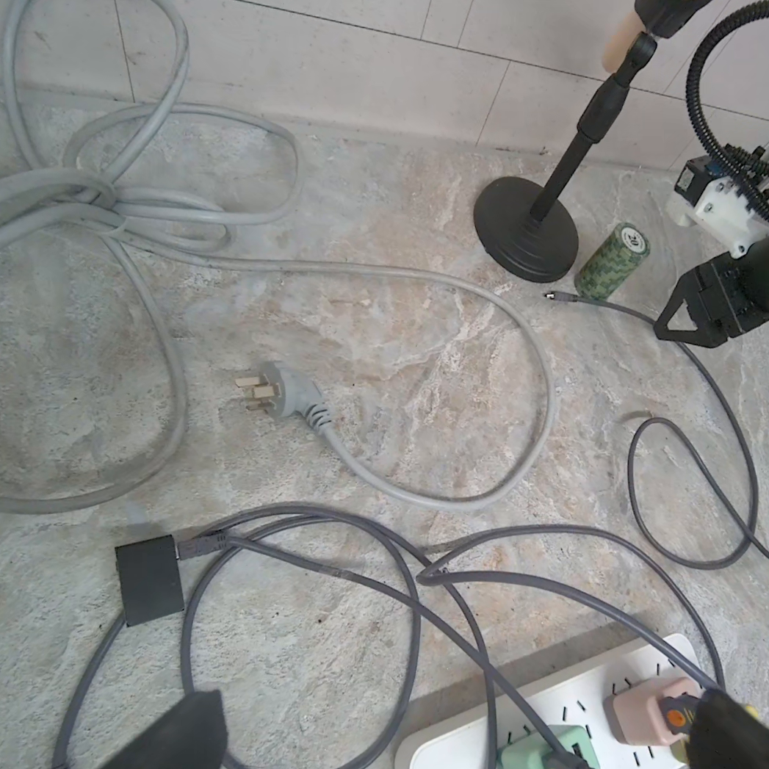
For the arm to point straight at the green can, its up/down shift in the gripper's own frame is 1.2 cm up.
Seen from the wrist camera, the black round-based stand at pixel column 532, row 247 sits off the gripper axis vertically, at 1.9 cm up.
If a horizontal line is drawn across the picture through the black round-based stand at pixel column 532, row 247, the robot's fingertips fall below it.
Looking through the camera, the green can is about 45.3 cm away.
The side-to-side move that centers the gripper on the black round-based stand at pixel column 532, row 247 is 7.3 cm right.
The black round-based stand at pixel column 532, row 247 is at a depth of 47.0 cm.
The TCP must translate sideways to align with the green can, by 14.8 cm right.
